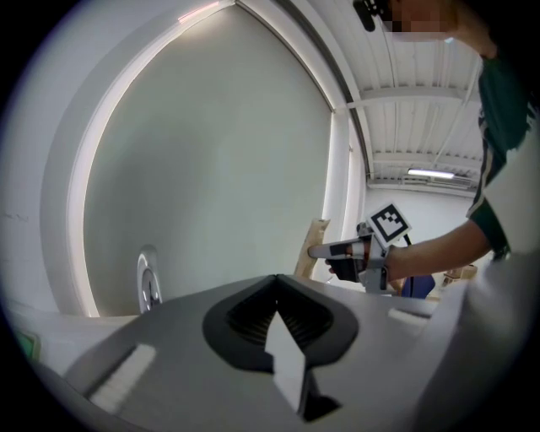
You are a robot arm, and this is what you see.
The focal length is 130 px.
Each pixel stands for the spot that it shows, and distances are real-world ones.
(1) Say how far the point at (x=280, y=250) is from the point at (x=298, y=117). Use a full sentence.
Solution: A string stretched from the point at (x=280, y=250) to the point at (x=298, y=117) would measure 92.8 cm.
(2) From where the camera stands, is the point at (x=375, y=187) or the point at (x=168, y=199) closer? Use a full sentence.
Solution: The point at (x=375, y=187) and the point at (x=168, y=199) differ in depth, and the closer of them is the point at (x=168, y=199).
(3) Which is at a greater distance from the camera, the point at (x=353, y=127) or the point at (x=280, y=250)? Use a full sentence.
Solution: When the point at (x=353, y=127) and the point at (x=280, y=250) are compared by camera distance, the farther is the point at (x=353, y=127).
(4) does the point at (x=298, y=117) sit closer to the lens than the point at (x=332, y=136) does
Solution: yep
